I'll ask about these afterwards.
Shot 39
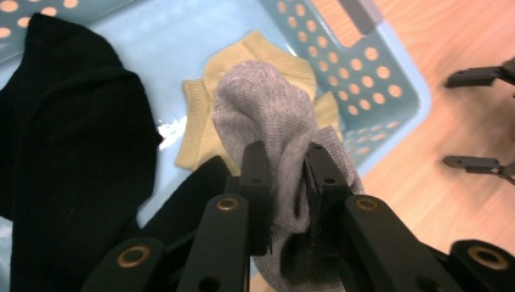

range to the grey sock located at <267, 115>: 9.9 cm
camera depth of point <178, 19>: 21.4 cm
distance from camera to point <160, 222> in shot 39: 18.0 cm
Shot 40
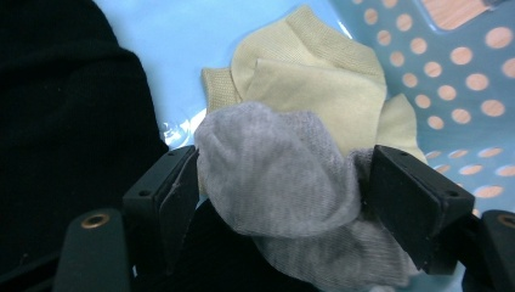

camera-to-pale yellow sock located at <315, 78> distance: 14.4 cm
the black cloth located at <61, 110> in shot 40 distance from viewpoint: 11.3 cm
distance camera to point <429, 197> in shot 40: 6.6 cm
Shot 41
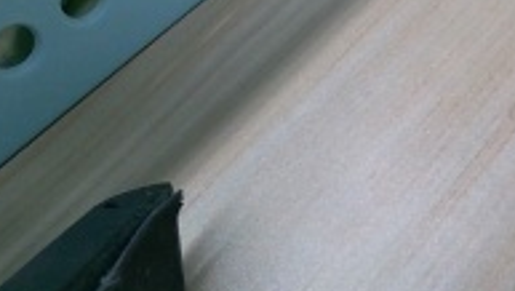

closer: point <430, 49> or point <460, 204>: point <460, 204>
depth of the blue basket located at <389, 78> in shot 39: 17.8 cm
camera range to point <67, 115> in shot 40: 11.2 cm
